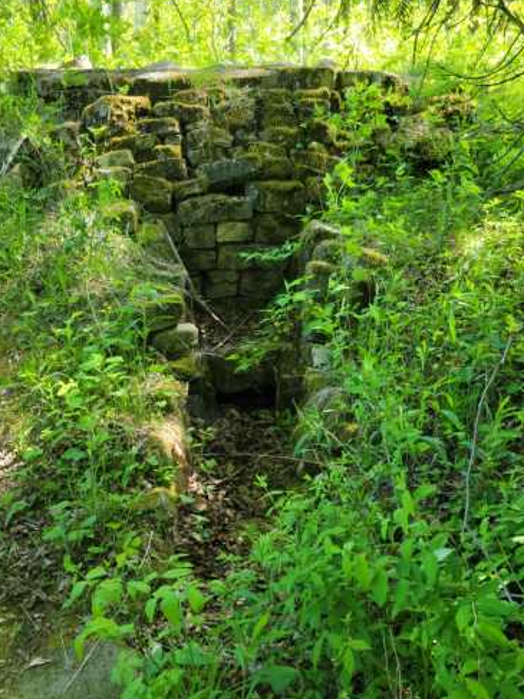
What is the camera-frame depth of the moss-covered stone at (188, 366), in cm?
399.6
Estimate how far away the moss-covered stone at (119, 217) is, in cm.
471.9
